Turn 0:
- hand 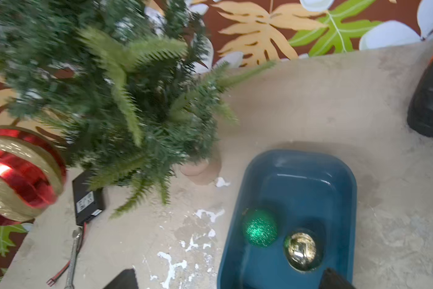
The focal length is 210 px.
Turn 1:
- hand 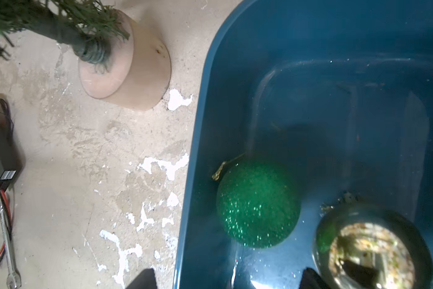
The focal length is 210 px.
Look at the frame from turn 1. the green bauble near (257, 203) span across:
5 centimeters
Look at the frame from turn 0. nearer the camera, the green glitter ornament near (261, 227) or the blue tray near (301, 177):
the green glitter ornament
